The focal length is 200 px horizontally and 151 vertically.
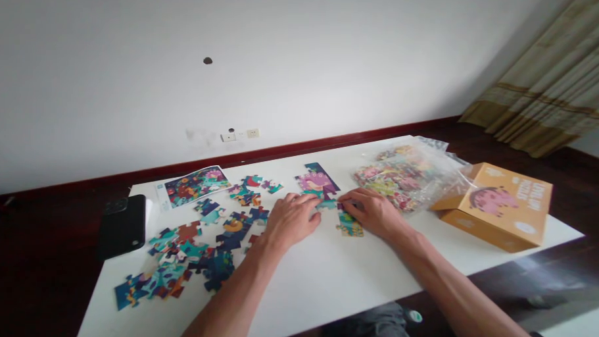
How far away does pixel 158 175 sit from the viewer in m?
1.477

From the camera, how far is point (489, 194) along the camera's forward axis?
18.55 inches

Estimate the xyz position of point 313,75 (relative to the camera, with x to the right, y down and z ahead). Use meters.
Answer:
(0.085, -0.751, 1.189)

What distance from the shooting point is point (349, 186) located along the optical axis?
1.788ft

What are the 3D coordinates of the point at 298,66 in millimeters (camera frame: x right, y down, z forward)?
(-10, -776, 1105)

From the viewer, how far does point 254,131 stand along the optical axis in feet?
4.566

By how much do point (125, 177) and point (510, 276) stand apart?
226.0 centimetres

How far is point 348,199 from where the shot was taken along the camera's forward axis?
0.481 m

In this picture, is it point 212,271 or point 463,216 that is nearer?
point 212,271

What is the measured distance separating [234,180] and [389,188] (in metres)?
0.391

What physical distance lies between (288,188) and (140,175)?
1.477 metres

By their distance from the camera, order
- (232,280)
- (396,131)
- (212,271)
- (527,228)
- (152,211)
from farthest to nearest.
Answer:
(396,131) > (152,211) > (527,228) > (212,271) > (232,280)

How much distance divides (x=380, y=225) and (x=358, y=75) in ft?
4.383

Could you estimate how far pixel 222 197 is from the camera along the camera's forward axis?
0.502 metres

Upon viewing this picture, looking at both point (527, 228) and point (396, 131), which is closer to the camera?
point (527, 228)

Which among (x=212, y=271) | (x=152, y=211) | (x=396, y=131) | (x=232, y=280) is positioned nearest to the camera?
(x=232, y=280)

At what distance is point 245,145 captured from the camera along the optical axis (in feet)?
4.932

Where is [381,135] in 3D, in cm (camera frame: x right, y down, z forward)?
(79.2, -43.4, 206.5)

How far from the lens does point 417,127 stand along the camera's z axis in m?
2.215

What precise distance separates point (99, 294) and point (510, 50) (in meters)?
2.447

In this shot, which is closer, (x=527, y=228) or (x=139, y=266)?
(x=139, y=266)

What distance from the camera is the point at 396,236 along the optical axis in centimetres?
40.2

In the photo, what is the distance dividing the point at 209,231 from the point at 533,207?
64.4 cm
